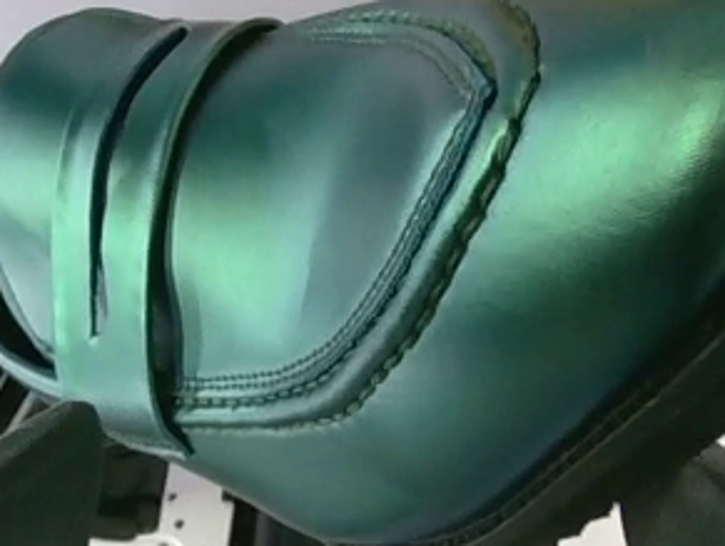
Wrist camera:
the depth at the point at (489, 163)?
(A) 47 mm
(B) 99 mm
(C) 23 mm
B
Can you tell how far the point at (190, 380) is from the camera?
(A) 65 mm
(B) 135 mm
B
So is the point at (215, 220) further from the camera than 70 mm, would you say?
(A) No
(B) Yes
B
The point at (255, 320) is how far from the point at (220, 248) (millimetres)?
11 mm
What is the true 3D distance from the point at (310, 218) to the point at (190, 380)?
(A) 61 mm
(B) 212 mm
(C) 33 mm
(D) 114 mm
C
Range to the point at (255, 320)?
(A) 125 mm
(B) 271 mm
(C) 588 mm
A
